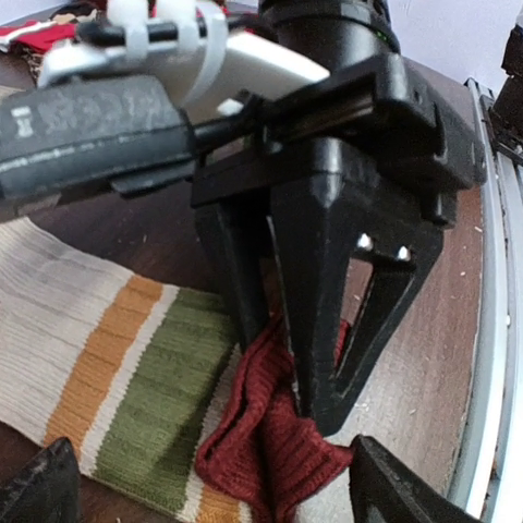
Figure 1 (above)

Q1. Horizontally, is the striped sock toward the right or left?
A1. Left.

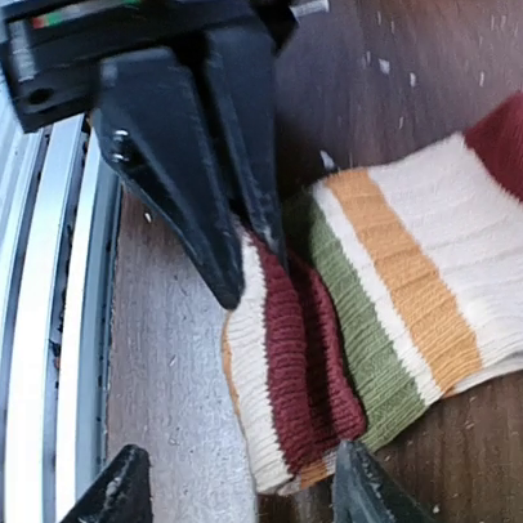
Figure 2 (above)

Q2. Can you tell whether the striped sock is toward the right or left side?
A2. Right.

